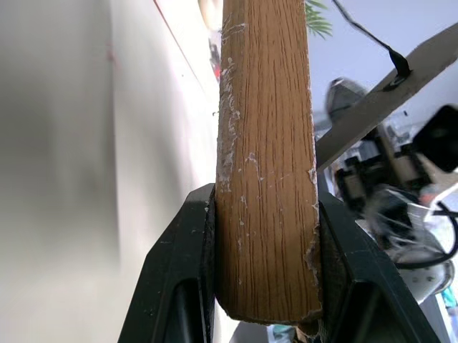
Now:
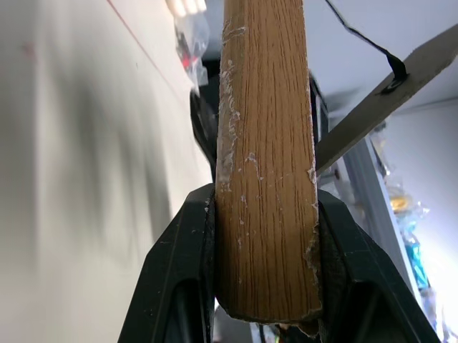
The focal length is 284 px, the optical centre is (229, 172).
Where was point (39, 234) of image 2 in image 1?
[115, 226]
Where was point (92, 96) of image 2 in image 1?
[151, 101]
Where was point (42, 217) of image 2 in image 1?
[116, 211]
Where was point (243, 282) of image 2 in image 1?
on the gripper
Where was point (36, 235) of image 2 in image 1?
[112, 227]
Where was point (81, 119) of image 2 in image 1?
[144, 123]
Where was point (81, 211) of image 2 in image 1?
[143, 209]
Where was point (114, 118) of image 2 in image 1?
[167, 124]
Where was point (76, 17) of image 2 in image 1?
[141, 29]
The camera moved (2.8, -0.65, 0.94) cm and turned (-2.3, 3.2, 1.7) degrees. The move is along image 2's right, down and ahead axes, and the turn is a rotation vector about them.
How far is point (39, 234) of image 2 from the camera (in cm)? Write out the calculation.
Match in image 1: (115, 226)
Lens distortion: small
Corrected for the turn = (115, 226) rotated by (2.3, -3.2, -1.7) degrees = (99, 219)
Disparity in x = 99 - 39 = 60 px
Pixels from centre = 99 - 229 = -130 px
Depth = (focal length · move right - pixels from centre · move ahead) / disparity = (284 · 2.8 - (-130) · 0.94) / 60 = (795.2 - (-122.2)) / 60 = 917.4 / 60 = 15.3 cm
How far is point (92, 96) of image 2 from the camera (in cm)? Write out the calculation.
Match in image 1: (151, 101)
Lens distortion: small
Corrected for the turn = (151, 101) rotated by (2.3, -3.2, -1.7) degrees = (130, 90)
Disparity in x = 130 - 92 = 38 px
Pixels from centre = 130 - 229 = -99 px
Depth = (focal length · move right - pixels from centre · move ahead) / disparity = (284 · 2.8 - (-99) · 0.94) / 38 = (795.2 - (-93.06)) / 38 = 888.26 / 38 = 23.4 cm
